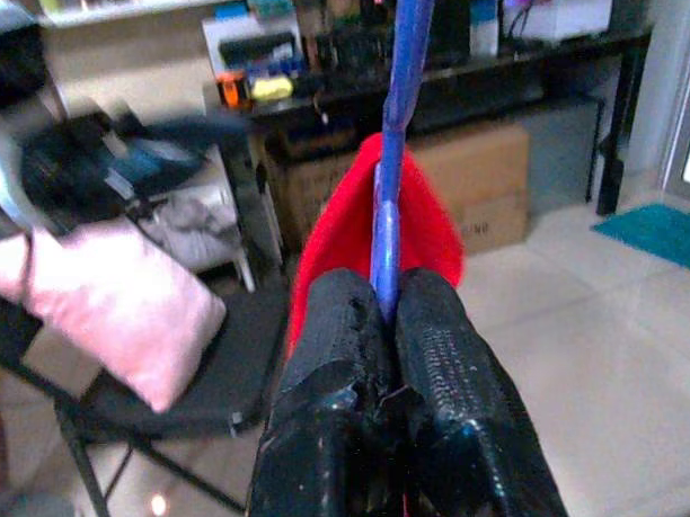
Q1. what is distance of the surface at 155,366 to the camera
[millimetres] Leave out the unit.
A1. 770

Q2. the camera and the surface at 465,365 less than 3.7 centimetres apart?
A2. No

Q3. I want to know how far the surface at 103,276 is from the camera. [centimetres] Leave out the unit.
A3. 74.5

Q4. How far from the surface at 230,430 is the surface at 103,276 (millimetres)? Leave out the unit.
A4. 329

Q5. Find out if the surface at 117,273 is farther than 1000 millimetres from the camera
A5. No

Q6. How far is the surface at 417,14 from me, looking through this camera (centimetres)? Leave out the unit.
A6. 7.5

